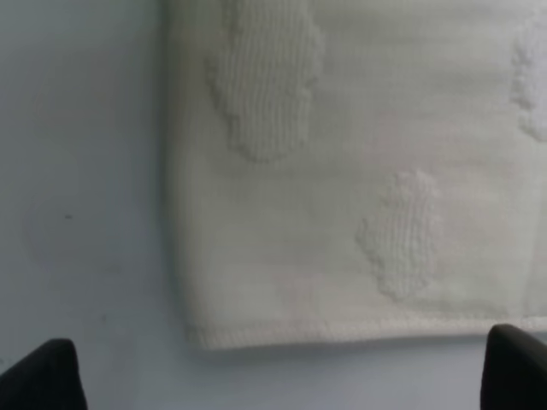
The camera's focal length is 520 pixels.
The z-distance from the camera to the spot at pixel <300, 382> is 177 mm.
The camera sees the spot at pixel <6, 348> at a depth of 175 mm.
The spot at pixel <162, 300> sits 171 mm from the camera.
